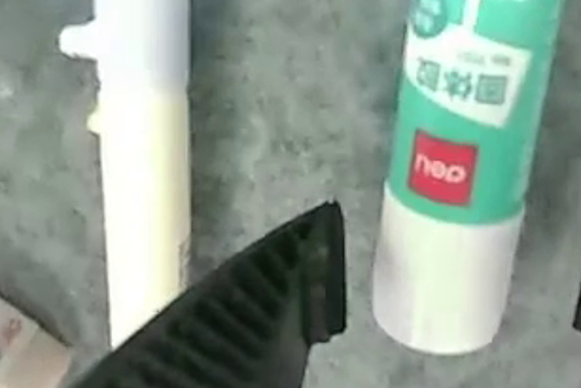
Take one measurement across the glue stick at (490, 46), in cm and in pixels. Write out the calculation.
Actual size ≈ 1.9 cm
Opposite edges: (408, 35), (550, 55)
Apparent size = √((550 - 408)² + (55 - 35)²) = 143 px
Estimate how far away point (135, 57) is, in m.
0.116
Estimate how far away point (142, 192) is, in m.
0.122
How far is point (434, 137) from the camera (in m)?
0.114
